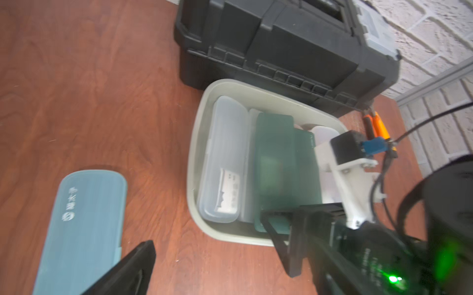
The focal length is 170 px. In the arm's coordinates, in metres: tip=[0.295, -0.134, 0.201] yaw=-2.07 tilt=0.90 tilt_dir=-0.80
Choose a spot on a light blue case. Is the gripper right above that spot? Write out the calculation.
Light blue case: pixel (82, 249)
Going straight down, the gripper lands at: (190, 230)
Error right in the image ≈ -0.130 m
Error up in the image ≈ -0.016 m
Image right, in the arm's axes = (cos(yaw), sin(yaw)) = (cos(-2.07), sin(-2.07)) = (-0.479, -0.878)
Image up, in the arm's axes = (-sin(yaw), cos(yaw)) = (0.878, -0.479)
Move = error right * image right + error up * image up = -0.130 * (-0.479, -0.878) + (-0.016) * (0.878, -0.479) = (0.048, 0.122) m
Target = tip + move = (0.295, -0.134) + (0.048, 0.122) = (0.343, -0.012) m
Length of the move = sqrt(0.048^2 + 0.122^2) = 0.131 m
Lined up (within 0.02 m)? 0.131 >= 0.02, so no
